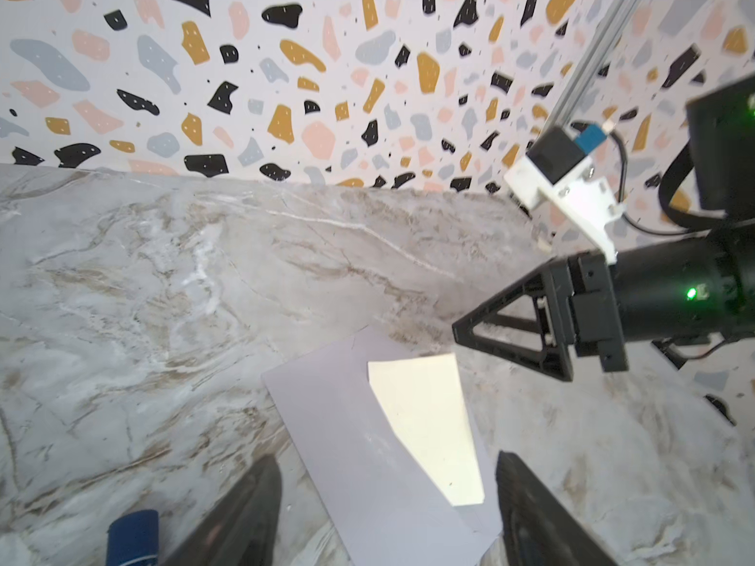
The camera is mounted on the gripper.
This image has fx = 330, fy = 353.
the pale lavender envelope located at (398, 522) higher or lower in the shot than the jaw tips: Lower.
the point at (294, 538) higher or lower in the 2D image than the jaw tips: Lower.
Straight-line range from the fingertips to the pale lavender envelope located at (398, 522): 21 centimeters.
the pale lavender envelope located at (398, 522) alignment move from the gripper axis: Right 1 centimeter and down 18 centimeters.
